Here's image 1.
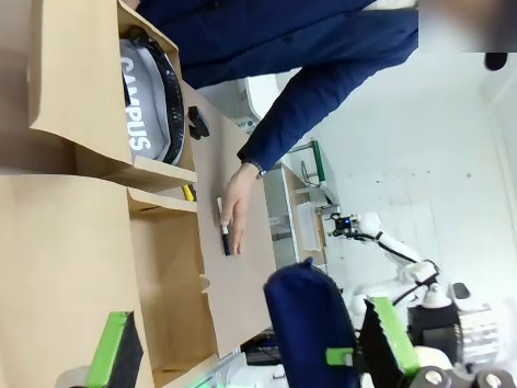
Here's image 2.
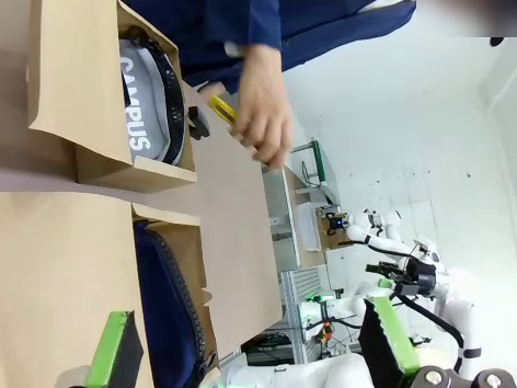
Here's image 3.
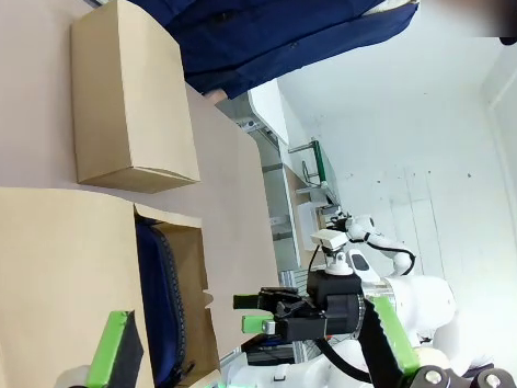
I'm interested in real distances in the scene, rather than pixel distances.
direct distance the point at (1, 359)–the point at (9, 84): 1 foot.
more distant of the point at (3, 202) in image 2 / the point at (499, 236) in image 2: The point at (499, 236) in image 2.
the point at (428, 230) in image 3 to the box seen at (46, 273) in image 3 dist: 11 feet.
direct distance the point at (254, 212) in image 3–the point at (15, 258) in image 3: 3 feet.
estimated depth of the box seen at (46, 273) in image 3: 1 foot.
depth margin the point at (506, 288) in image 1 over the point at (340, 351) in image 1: 8 feet.
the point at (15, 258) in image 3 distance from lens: 1 foot.
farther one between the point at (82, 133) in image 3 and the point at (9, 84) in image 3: The point at (82, 133) in image 3.
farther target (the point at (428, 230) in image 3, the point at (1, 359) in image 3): The point at (428, 230) in image 3.
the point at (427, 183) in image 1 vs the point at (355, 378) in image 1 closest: The point at (355, 378) in image 1.
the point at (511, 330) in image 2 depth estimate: 9 feet.
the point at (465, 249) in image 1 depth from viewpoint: 10 feet.
